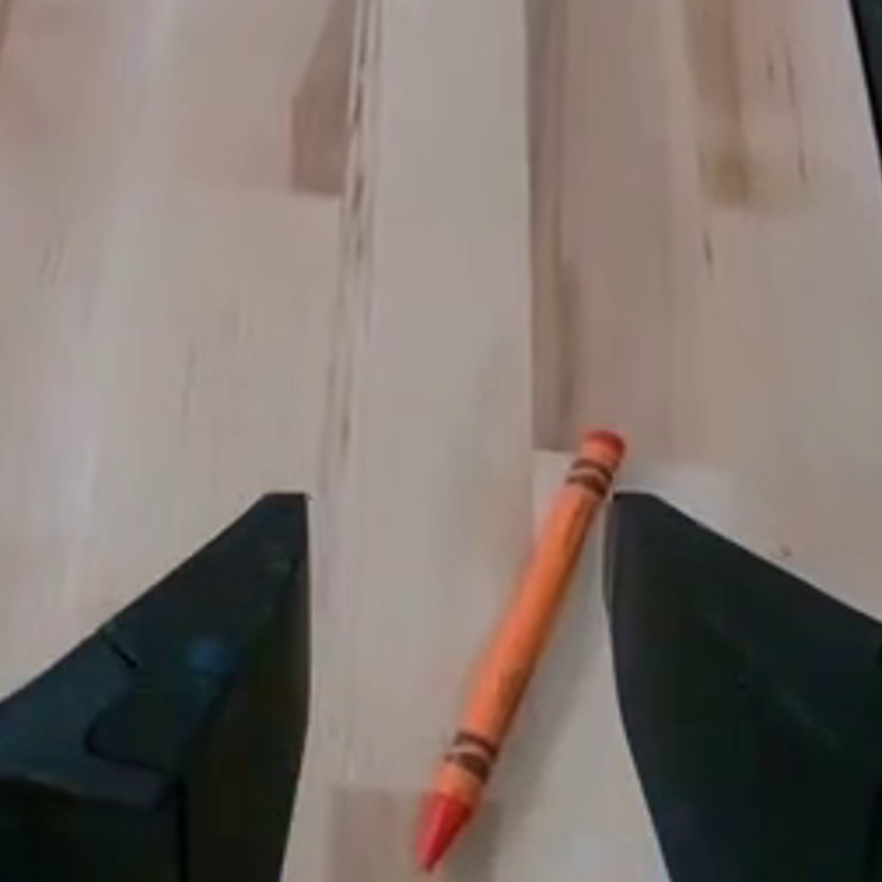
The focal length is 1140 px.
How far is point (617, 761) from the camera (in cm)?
21.5
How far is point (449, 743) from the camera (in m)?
0.211
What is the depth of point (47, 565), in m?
0.213
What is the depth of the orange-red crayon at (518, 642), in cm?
22.4
